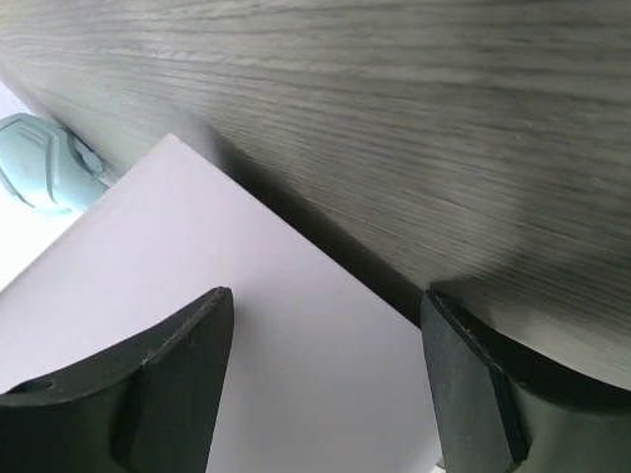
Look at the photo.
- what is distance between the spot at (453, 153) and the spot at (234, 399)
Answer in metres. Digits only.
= 0.100
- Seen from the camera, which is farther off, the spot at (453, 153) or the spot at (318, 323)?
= spot at (318, 323)
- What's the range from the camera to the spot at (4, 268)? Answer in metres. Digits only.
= 0.766
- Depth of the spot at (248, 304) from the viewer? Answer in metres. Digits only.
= 0.157
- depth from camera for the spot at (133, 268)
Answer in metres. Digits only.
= 0.162
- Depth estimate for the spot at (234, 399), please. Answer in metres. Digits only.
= 0.148
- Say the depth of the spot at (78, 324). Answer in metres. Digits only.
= 0.157
